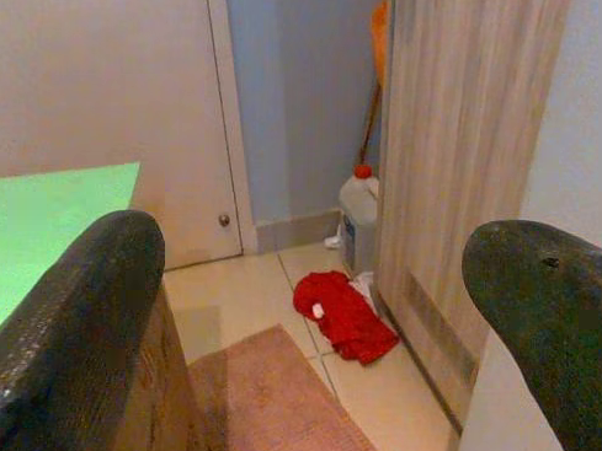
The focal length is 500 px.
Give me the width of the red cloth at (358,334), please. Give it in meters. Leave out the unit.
0.116
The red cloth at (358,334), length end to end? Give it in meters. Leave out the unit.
0.248
